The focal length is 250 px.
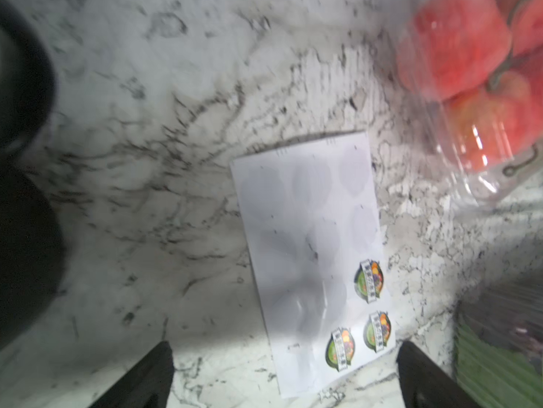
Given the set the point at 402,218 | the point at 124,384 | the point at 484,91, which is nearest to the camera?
the point at 124,384

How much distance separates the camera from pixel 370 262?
0.434ft

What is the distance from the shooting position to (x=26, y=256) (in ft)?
0.297

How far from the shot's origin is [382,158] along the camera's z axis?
5.10 inches

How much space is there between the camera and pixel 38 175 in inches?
3.85

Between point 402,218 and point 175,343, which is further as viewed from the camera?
point 402,218

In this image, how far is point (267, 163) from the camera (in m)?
0.116

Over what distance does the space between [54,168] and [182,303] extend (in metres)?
0.071

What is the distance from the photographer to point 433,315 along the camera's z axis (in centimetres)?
14.5

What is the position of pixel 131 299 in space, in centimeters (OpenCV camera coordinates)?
(-6.1, 3.9, 10.8)

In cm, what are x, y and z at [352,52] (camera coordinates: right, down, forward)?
(4.0, -6.9, 12.2)

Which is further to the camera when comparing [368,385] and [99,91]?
[368,385]

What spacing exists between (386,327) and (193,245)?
0.116 metres

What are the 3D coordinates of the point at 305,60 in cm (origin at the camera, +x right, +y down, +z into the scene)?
(1.6, -6.2, 11.7)

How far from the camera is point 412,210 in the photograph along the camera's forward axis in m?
0.136

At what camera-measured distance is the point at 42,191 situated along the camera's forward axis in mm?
98

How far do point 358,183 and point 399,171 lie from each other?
0.026 metres

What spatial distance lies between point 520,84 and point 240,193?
4.90 inches

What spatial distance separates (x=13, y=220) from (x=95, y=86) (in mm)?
53

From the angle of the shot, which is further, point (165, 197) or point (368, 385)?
point (368, 385)

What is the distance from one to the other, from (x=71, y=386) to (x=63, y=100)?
0.109 metres

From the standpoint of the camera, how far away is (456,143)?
0.102 meters

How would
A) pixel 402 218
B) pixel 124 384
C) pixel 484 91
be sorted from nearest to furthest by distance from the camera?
1. pixel 124 384
2. pixel 484 91
3. pixel 402 218
